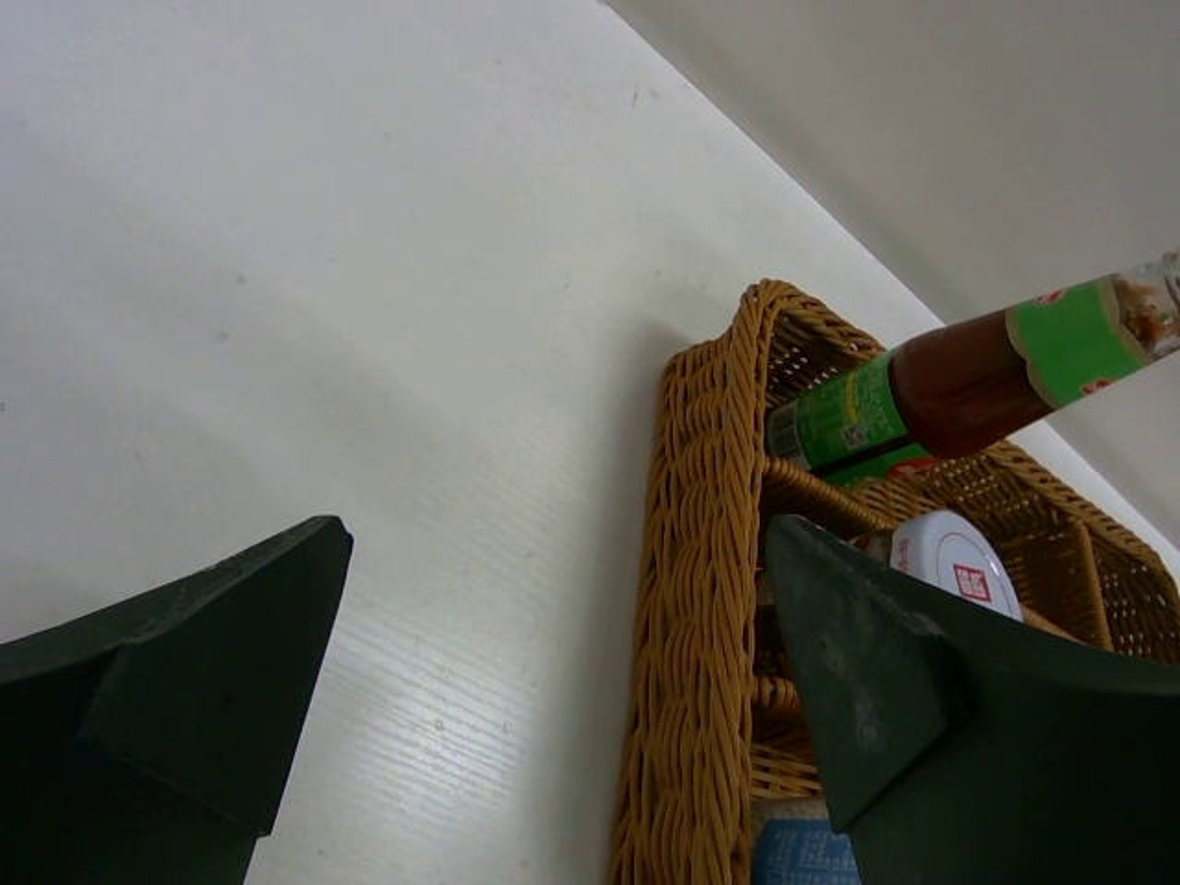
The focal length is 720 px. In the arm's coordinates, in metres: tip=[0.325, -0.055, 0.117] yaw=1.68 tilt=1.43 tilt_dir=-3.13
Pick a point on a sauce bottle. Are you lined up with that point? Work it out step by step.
Sauce bottle: at (959, 378)
Spot straight below the gripper: (369, 641)
Gap right in the picture ≈ 0.167 m
Gap up in the picture ≈ 0.096 m
Picture right, in the arm's axes = (cos(yaw), sin(yaw)) = (cos(1.68), sin(1.68)) = (-0.109, 0.994)
Picture up, in the arm's axes = (-sin(yaw), cos(yaw)) = (-0.994, -0.109)
Move = gap right × picture right + gap up × picture up = 0.167 × (-0.109, 0.994) + 0.096 × (-0.994, -0.109) = (-0.114, 0.156) m
New position = tip + move = (0.325, -0.055) + (-0.114, 0.156) = (0.211, 0.101) m
Length of the move = √((-0.114)² + 0.156²) = 0.193 m
Lined up (within 0.02 m)? 0.193 ≥ 0.02, so no
